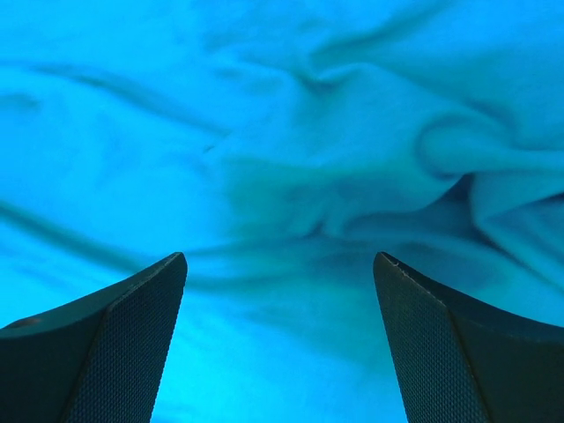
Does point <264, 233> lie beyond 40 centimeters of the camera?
No
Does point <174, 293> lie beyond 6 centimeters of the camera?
Yes
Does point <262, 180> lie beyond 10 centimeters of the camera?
Yes
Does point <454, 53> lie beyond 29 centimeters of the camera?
No
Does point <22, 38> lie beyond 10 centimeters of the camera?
Yes
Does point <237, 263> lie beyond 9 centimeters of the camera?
Yes
